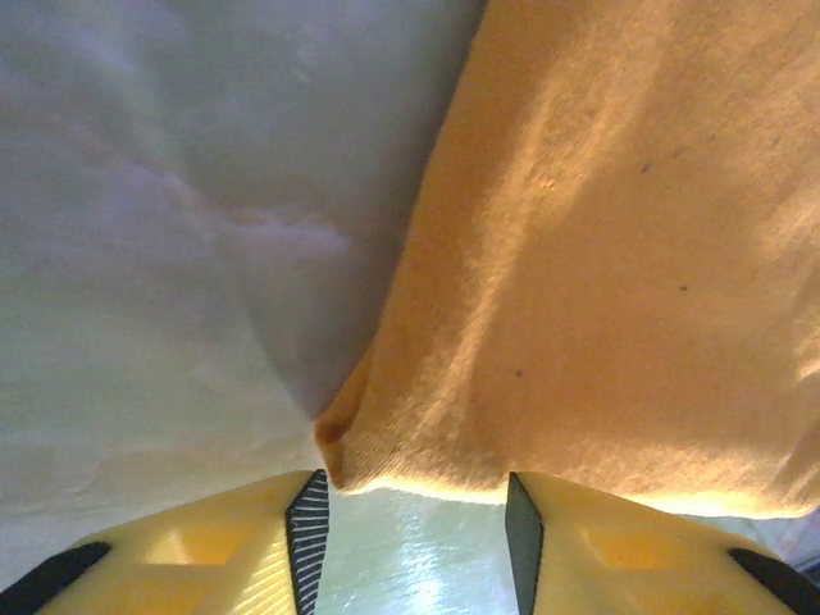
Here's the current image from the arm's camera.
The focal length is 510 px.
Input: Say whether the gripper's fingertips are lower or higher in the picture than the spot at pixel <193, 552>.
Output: higher
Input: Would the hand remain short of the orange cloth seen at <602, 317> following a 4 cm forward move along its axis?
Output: no
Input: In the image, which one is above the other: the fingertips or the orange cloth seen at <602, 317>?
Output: the orange cloth seen at <602, 317>
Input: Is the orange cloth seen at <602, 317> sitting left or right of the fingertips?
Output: right
